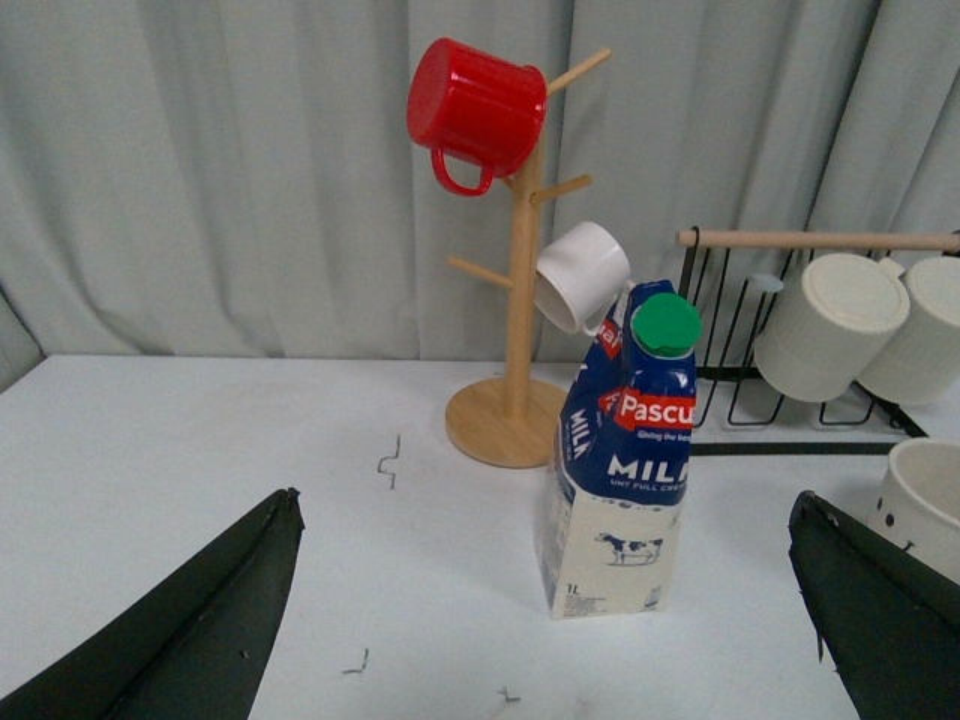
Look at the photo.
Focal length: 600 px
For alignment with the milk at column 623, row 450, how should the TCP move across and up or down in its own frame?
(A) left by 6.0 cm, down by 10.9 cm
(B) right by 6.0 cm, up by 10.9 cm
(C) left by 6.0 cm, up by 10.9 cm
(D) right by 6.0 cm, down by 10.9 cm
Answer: (D) right by 6.0 cm, down by 10.9 cm
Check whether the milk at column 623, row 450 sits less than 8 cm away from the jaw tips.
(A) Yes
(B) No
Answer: (B) No
